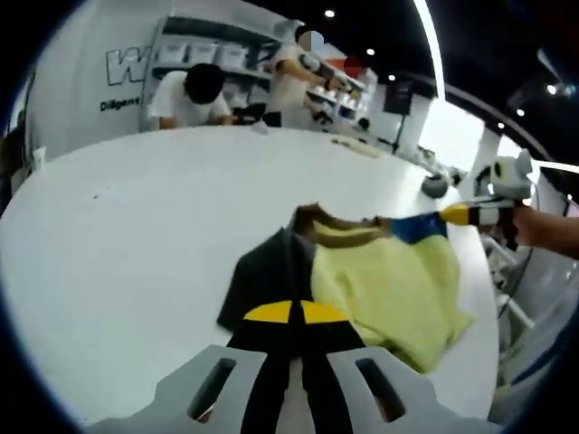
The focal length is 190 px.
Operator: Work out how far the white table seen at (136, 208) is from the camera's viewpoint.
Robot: ~20.6 centimetres.
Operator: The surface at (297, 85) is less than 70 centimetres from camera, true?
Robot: No.
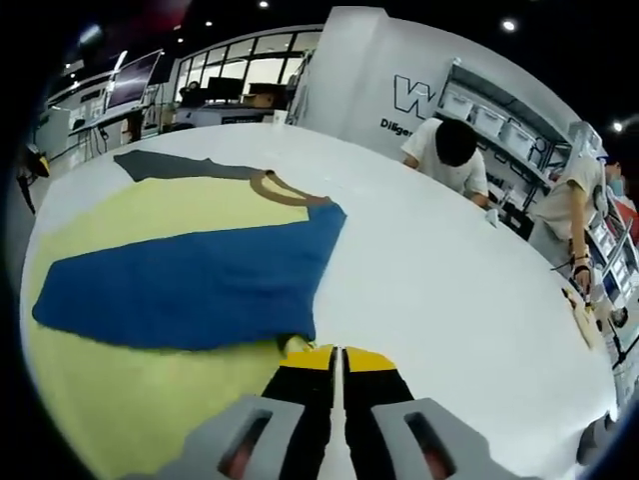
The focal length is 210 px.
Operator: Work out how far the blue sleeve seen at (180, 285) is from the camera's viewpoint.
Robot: ~13.8 centimetres.
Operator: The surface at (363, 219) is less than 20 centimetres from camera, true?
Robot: No.
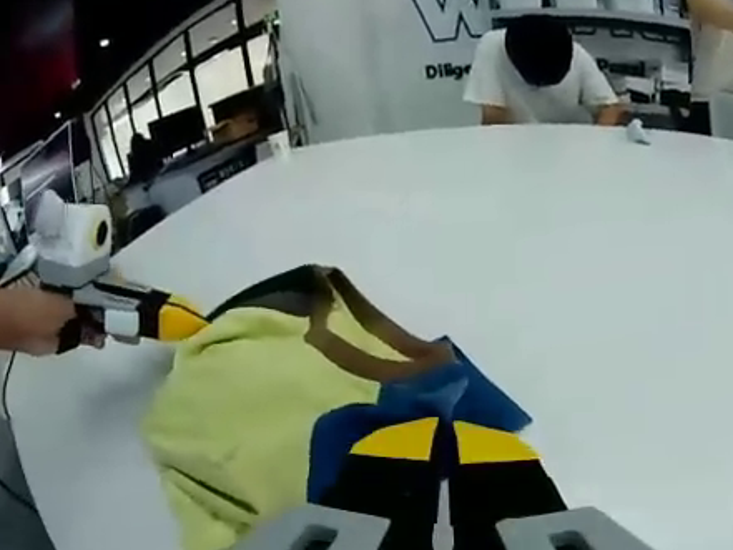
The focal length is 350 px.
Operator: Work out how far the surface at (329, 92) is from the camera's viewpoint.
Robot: ~251.4 centimetres.
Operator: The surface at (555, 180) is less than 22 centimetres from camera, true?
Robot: No.
